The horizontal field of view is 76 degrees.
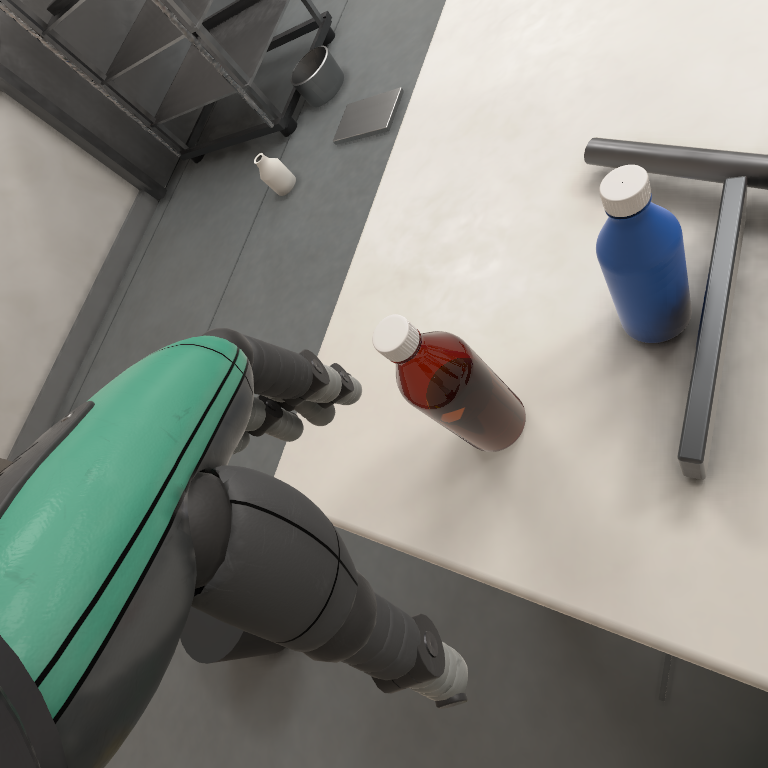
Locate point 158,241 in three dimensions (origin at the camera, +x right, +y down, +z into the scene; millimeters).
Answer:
(-1372, -867, 2995)

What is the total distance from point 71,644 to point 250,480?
1.60 inches

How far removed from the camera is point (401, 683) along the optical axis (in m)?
0.136

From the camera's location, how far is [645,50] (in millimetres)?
560

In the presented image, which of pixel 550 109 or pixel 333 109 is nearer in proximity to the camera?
pixel 550 109

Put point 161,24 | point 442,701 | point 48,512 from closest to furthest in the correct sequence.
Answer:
point 48,512, point 442,701, point 161,24

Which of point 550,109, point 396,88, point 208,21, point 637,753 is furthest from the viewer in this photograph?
point 208,21

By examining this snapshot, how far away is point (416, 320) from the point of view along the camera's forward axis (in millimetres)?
597

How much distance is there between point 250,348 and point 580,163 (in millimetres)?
538

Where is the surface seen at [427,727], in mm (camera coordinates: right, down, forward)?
(103, 813, 1165)

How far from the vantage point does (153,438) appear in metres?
0.092

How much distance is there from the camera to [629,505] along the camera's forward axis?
1.316 ft

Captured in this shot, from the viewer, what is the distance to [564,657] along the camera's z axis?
106.8 centimetres

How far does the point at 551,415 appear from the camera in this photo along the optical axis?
0.464 meters

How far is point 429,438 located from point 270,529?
0.438 metres

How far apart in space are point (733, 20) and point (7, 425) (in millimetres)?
3354

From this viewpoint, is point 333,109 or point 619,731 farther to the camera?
point 333,109

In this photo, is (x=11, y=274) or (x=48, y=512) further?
(x=11, y=274)

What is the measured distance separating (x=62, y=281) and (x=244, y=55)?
1620 millimetres

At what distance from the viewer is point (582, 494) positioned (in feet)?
1.390

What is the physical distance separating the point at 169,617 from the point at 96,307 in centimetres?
340.8

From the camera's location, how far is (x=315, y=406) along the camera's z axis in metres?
0.221

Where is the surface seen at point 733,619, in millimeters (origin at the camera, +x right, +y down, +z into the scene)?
(242, 163, 341)
